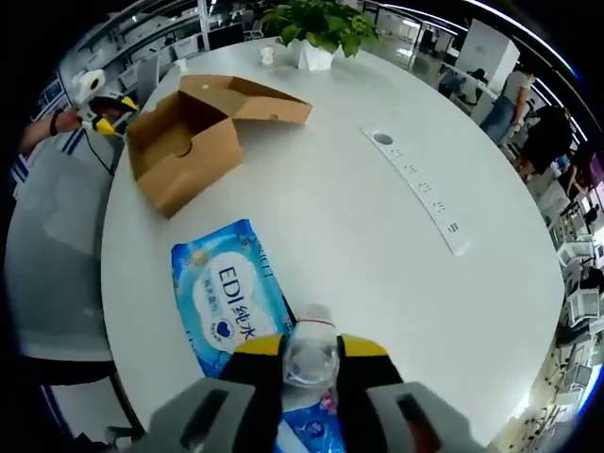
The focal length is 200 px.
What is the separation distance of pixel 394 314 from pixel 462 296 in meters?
0.123

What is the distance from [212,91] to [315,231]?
413 millimetres

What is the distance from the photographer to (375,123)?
359 millimetres

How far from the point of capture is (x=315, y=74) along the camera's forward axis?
470 mm

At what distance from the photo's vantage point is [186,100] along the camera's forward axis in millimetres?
297

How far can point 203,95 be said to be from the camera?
266 millimetres

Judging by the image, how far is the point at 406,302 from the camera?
219 millimetres

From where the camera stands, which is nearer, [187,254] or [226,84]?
[187,254]

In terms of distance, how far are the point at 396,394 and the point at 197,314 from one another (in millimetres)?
190

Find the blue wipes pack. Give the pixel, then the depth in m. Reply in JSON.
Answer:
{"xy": [226, 297], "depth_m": 0.177}

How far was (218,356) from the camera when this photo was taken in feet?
0.511

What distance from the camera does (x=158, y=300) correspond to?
19.9 cm

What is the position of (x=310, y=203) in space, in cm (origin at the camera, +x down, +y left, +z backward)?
(-5.3, 0.0, -26.6)

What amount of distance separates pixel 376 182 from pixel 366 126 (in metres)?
0.158

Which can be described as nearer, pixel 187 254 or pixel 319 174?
pixel 187 254

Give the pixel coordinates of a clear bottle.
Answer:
[310,358]

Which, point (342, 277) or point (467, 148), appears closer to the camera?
point (342, 277)

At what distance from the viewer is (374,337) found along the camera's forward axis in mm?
202

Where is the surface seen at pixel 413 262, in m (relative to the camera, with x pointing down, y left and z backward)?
(0.027, -0.137, -0.240)
